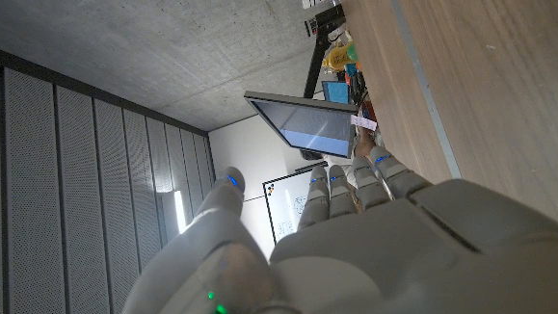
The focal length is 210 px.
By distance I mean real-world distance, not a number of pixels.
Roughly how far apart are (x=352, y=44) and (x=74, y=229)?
5.628ft

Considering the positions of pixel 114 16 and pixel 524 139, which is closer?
pixel 524 139

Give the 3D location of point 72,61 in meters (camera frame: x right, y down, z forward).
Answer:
(-1.201, -0.513, 1.329)

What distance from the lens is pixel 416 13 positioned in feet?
0.73

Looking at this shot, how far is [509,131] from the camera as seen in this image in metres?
0.14

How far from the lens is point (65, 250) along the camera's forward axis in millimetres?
1172

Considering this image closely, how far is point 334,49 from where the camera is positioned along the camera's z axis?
1.09 metres

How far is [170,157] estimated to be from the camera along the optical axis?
82.65 inches

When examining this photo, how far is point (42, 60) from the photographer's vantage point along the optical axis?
127.8cm

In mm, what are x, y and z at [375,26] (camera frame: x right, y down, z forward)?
(162, -201, 353)

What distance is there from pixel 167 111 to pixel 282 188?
130.7 cm

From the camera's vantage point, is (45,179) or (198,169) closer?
(45,179)

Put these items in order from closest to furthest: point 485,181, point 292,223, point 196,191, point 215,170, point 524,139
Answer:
point 524,139, point 485,181, point 292,223, point 196,191, point 215,170

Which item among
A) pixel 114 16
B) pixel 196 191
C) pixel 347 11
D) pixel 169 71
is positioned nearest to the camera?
pixel 347 11

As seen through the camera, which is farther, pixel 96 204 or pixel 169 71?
pixel 169 71

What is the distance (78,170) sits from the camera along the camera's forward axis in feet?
4.41

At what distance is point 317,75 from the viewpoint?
3.022ft

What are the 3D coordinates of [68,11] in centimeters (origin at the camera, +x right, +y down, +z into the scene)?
(-95.9, -61.3, 104.6)

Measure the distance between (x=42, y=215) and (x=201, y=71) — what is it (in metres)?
1.18

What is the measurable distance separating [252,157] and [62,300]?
177.4 centimetres

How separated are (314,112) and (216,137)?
89.62 inches

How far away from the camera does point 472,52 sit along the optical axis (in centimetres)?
15.8

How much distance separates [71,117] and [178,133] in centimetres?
93.6
